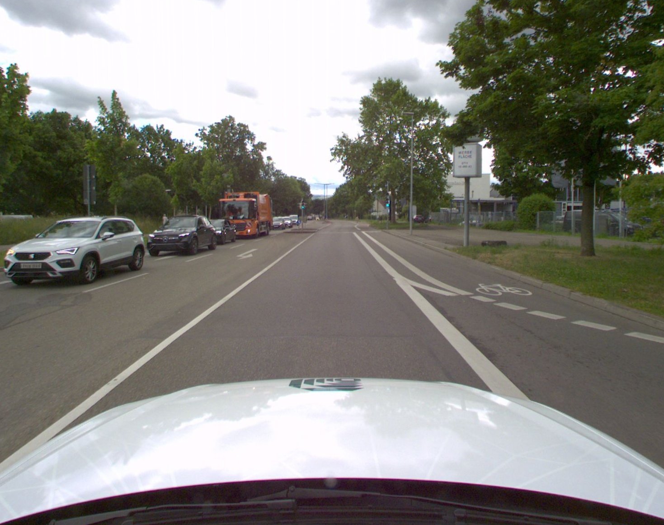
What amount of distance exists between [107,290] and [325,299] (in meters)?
4.83

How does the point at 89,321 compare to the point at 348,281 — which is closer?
the point at 89,321

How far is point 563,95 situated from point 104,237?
1141 cm

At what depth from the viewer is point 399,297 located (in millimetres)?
7993

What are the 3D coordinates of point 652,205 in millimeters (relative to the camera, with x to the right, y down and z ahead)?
(5189, -927, 7224)

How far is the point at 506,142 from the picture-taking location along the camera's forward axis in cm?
1169

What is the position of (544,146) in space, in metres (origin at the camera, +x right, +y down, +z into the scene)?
(5.32, -2.90, 10.92)

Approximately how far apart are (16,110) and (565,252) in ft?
60.0

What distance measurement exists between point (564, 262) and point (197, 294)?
8392mm

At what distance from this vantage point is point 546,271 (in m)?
9.77

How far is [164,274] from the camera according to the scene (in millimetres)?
11491

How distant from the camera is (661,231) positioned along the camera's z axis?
6616 millimetres

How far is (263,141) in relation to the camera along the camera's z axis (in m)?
68.4

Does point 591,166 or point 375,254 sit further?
point 375,254

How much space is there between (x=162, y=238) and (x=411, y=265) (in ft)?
33.3

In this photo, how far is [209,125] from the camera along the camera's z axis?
6354 cm

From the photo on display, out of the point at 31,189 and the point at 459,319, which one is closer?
the point at 459,319

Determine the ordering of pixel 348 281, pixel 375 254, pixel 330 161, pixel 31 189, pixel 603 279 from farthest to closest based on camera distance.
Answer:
pixel 330 161 > pixel 31 189 > pixel 375 254 > pixel 348 281 > pixel 603 279

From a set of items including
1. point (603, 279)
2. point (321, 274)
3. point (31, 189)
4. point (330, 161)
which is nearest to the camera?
point (603, 279)

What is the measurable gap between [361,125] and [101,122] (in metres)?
32.5

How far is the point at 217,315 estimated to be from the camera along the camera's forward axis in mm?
6622

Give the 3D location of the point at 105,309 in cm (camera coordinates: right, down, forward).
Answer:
(-374, 75, 721)

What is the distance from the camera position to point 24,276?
375 inches
